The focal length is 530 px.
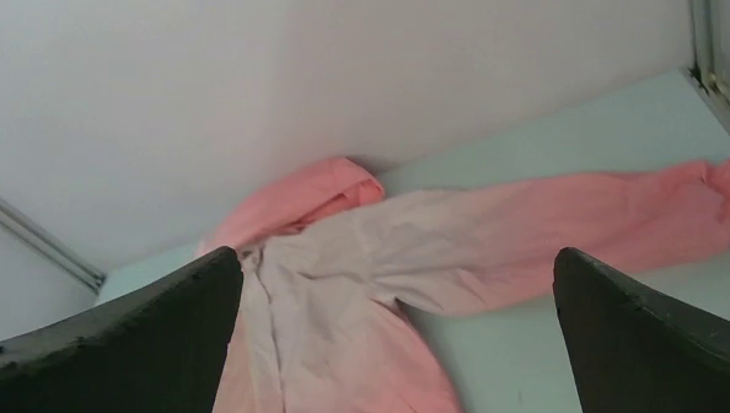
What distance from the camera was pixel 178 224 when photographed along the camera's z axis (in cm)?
102.9

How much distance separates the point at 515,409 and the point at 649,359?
49.0 centimetres

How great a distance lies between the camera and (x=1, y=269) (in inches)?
39.18

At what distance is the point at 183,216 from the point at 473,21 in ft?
2.079

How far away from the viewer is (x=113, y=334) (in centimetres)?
9.1

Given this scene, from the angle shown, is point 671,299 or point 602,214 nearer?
point 671,299

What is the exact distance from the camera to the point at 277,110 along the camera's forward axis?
83.6cm

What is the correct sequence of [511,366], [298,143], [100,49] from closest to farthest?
[511,366] → [100,49] → [298,143]

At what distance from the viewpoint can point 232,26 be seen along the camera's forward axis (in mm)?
741

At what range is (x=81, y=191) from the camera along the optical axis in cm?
97.4

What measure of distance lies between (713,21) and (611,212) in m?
0.316

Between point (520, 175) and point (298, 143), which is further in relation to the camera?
point (298, 143)

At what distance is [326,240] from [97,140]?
424 mm

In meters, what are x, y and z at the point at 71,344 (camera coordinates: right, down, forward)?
(-0.047, 0.022, 0.088)

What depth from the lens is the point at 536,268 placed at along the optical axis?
2.008 feet

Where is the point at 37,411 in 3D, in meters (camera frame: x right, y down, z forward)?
(-0.042, 0.026, 0.070)

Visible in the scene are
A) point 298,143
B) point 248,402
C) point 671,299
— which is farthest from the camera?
point 298,143

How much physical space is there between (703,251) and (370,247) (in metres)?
0.417

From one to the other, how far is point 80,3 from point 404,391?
65.6 centimetres

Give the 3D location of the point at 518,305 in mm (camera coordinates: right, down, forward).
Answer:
(179, 115, 608)

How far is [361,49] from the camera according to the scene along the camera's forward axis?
2.489 ft

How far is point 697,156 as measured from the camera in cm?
62.7

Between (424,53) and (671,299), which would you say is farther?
(424,53)
